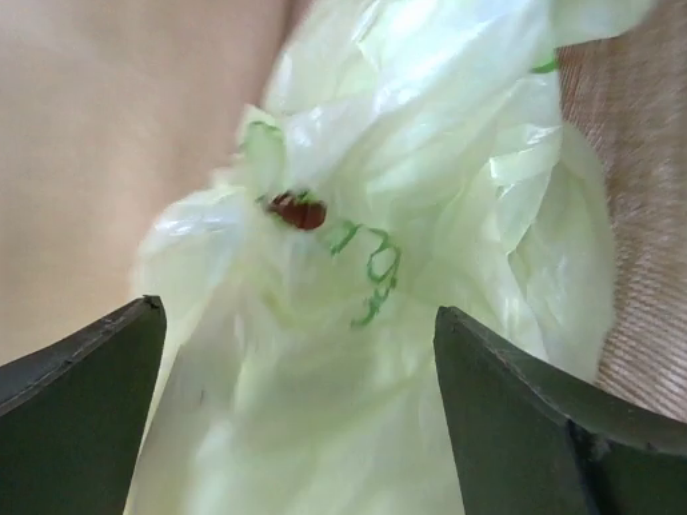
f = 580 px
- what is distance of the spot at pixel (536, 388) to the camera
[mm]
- The depth is 92 millimeters.
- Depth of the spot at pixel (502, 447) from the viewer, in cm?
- Maybe 9.7 centimeters.
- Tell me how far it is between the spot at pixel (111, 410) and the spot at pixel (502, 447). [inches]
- Close to 3.0 inches.
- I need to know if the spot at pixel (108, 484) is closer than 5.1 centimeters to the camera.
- No
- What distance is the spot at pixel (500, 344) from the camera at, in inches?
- That's 4.5 inches.
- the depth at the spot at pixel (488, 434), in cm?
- I'd estimate 10.5 centimeters.
